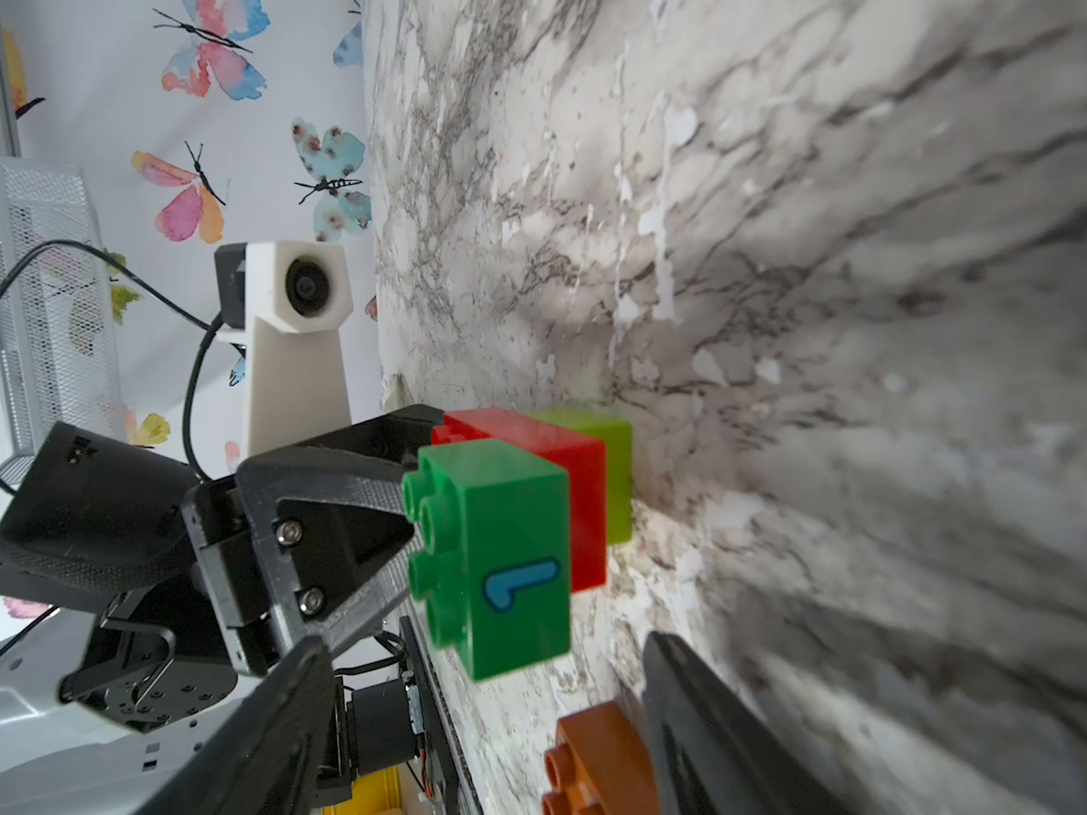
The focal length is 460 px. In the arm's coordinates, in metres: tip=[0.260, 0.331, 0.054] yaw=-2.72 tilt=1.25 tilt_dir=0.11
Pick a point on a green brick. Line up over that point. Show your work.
Green brick: at (515, 601)
Spot straight below the gripper: (669, 618)
Offset right in the picture: about 0.017 m, after correcting for the viewing angle (in raw pixels, the point is left of the landing spot)
Offset up in the picture: about 0.022 m
Picture right, in the arm's axes = (cos(yaw), sin(yaw)) = (cos(-2.72), sin(-2.72)) = (-0.912, -0.409)
Picture up, in the arm's axes = (-sin(yaw), cos(yaw)) = (0.409, -0.912)
Move = offset right * picture right + offset up * picture up = 0.017 * (-0.912, -0.409) + 0.022 * (0.409, -0.912) = (-0.007, -0.027) m
Goal = tip + move = (0.260, 0.331) + (-0.007, -0.027) = (0.253, 0.304) m
Distance to move = sqrt((-0.007)^2 + (-0.027)^2) = 0.028 m
Lined up before the move (within 0.02 m)? 0.028 >= 0.02, so no
